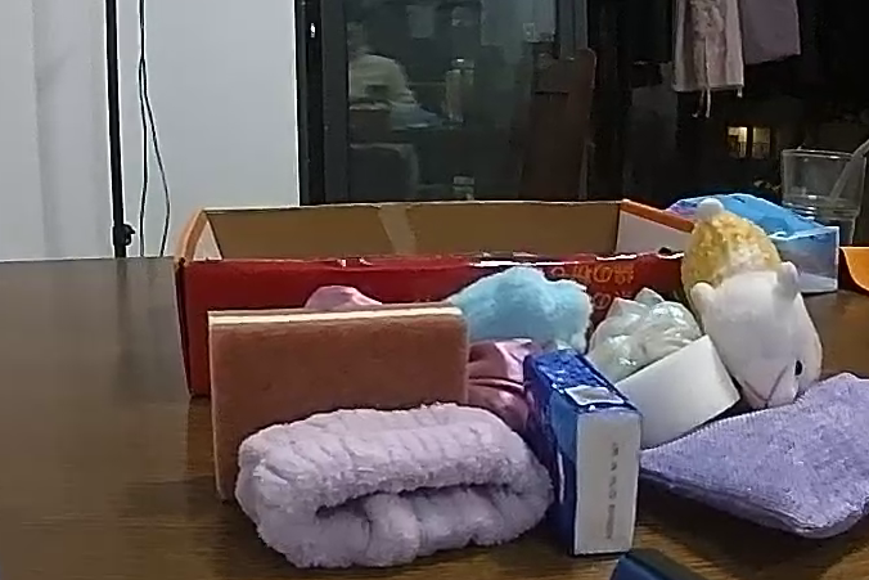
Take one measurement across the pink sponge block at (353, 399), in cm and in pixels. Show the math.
Physical size: about 9.6 cm
Edge pixels: (212, 405), (464, 395)
Size in the image = sqrt((464 - 212)^2 + (405 - 395)^2) = 252 px
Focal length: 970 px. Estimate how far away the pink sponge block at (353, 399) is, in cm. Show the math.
Distance from the camera = focal length * physical size / size in the image = 970 * 9.6 / 252 = 37.0 cm
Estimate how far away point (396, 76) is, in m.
2.245
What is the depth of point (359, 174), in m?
2.300
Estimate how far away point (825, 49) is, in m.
3.101
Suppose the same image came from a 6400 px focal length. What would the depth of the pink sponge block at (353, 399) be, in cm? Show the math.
Distance from the camera = focal length * physical size / size in the image = 6400 * 9.6 / 252 = 243.8 cm
